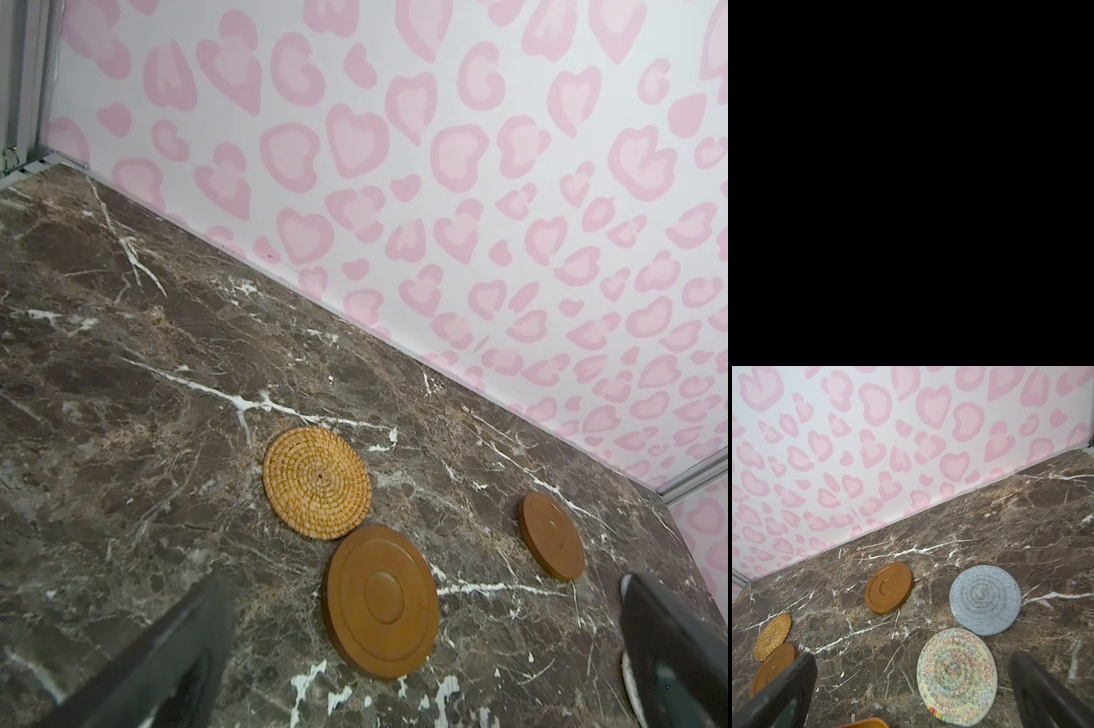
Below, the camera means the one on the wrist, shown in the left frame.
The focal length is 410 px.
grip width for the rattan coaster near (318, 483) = 107 mm
